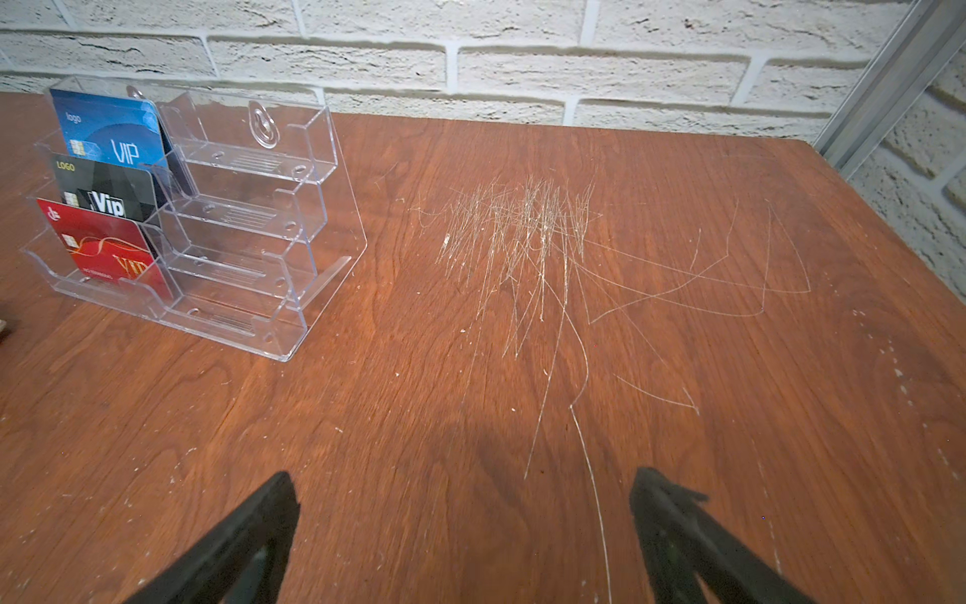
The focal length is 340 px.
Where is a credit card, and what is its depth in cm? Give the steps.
Position in the image: (112, 190)
Endpoints: (99, 211), (108, 163)
Apparent size = √((108 − 99)² + (211 − 163)²) = 49 px
Real size ≈ 3.2 cm
Depth = focal length × real size ÷ apparent size = 340 × 3.2 ÷ 49 = 22.2 cm
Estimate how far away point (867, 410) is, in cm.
17.2
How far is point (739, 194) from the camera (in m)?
0.28
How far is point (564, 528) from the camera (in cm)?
14.5
